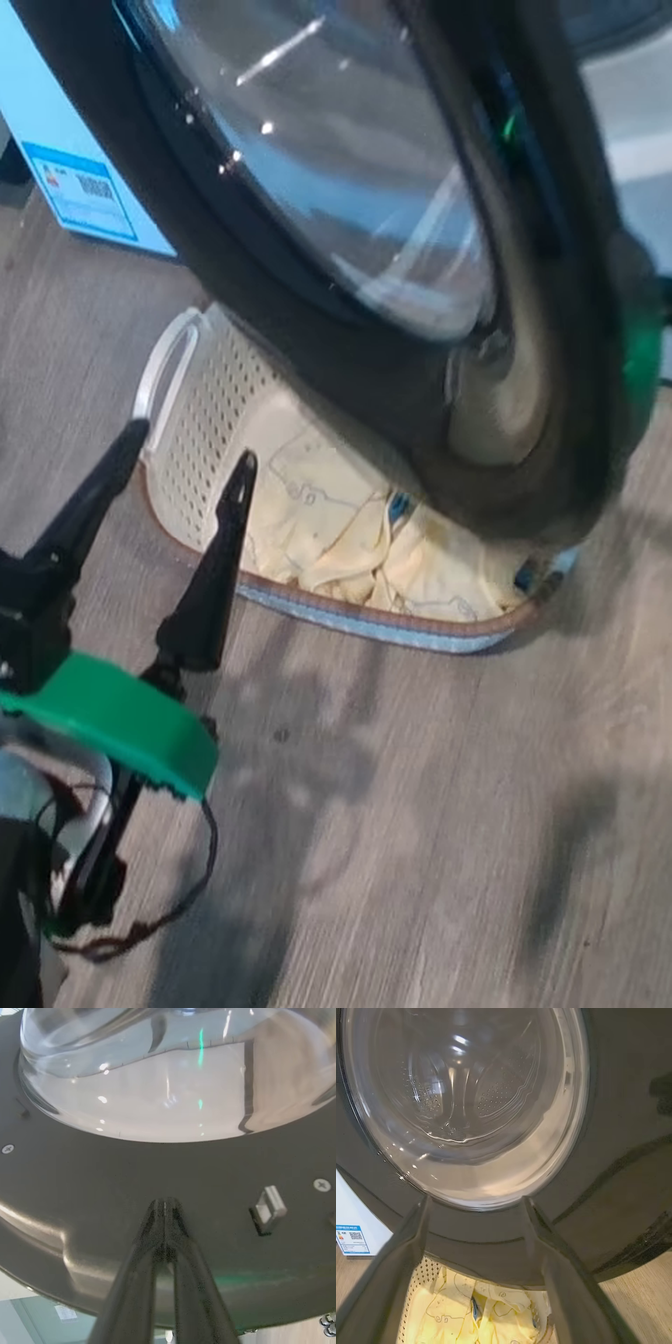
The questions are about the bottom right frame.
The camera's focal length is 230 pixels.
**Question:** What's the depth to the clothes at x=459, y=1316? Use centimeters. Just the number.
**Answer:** 43.0

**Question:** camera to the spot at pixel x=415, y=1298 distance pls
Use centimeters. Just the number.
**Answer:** 50.2

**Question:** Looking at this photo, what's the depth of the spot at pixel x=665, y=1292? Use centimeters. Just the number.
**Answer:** 63.5

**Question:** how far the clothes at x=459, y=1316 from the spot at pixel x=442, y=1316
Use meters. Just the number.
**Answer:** 0.033

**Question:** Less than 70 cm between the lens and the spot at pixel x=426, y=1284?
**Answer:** Yes.

